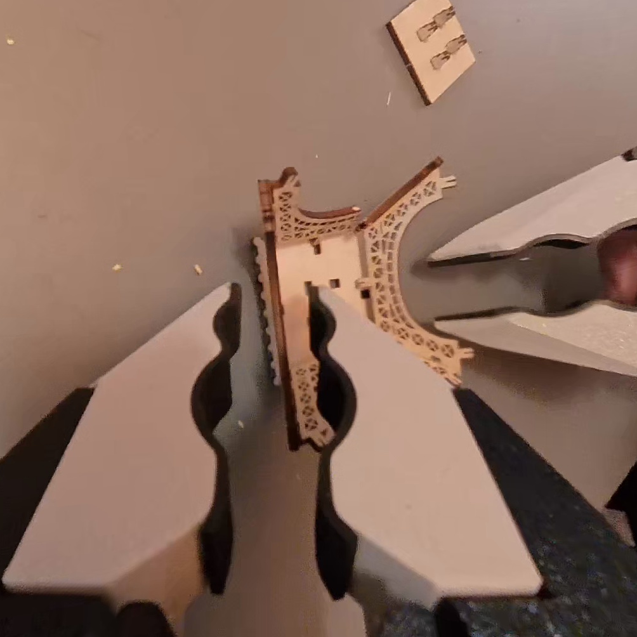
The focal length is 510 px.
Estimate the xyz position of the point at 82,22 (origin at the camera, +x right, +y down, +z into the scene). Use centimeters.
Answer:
(-6.1, -7.5, 13.0)

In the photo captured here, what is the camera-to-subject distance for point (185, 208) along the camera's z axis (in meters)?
0.146

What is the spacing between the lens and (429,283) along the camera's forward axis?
0.673 feet

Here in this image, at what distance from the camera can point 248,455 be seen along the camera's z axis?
0.519 ft

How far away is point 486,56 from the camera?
0.222 meters

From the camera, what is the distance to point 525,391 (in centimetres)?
24.3

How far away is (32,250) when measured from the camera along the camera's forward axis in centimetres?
12.2

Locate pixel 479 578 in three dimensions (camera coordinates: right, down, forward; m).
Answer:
(0.020, 0.033, 0.065)

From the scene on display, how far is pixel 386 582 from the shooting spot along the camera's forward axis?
6.7 centimetres

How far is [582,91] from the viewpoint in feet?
0.866

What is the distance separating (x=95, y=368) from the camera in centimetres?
13.1

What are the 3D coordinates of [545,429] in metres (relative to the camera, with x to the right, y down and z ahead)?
(0.107, 0.054, 0.253)
